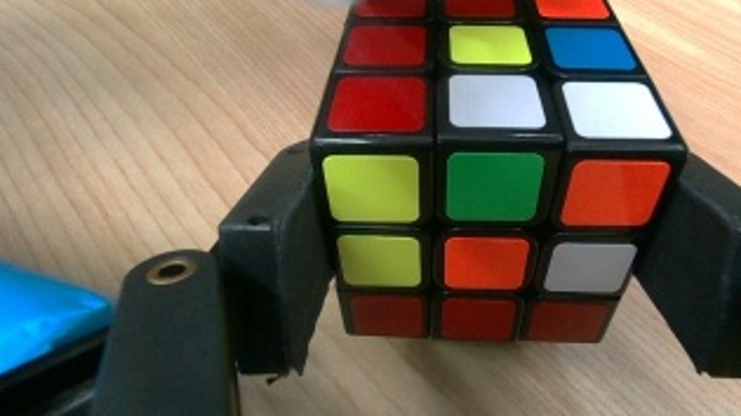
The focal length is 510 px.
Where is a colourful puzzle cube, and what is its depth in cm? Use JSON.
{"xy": [492, 179], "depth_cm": 7.4}
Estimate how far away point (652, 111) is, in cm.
7.6
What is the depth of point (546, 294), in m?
0.091
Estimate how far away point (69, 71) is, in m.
0.197
